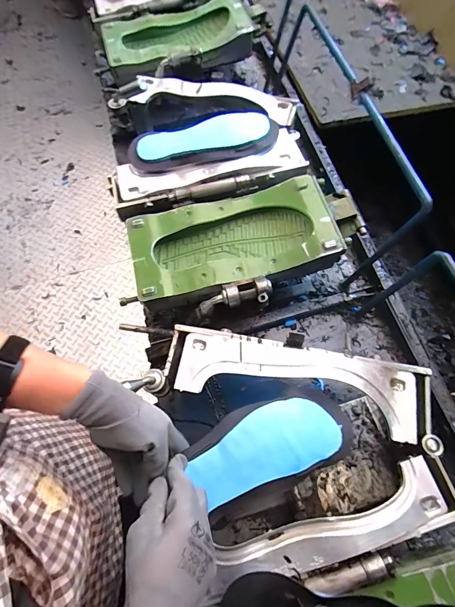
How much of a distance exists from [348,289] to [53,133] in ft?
5.891

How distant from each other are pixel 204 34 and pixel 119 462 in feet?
3.139

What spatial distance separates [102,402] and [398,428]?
39.1 cm

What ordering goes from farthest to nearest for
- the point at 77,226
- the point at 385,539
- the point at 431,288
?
the point at 77,226
the point at 431,288
the point at 385,539

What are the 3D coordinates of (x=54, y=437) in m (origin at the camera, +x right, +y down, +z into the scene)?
(-0.255, 0.198, 0.492)

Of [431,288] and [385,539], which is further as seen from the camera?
[431,288]

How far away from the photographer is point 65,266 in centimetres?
150.3

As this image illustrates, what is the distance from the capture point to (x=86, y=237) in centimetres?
154.7

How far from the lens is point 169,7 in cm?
81.5

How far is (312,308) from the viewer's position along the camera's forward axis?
2.218ft

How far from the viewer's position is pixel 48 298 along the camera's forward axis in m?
1.448

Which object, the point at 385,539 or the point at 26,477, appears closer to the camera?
the point at 26,477

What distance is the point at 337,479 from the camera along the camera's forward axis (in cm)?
57.3

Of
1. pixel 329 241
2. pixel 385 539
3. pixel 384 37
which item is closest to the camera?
pixel 385 539

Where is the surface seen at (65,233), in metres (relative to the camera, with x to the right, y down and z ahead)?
(-0.758, -0.327, 1.564)

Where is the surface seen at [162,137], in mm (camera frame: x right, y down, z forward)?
(-121, -309, 621)

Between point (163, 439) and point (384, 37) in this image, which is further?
point (384, 37)

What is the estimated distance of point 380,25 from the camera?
1.055 m

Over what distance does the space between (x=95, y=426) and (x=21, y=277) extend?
138.3cm

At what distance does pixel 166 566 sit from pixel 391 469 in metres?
0.432

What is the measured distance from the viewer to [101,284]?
145.5cm

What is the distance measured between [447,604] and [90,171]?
6.221 feet

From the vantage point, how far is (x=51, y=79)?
192.2cm
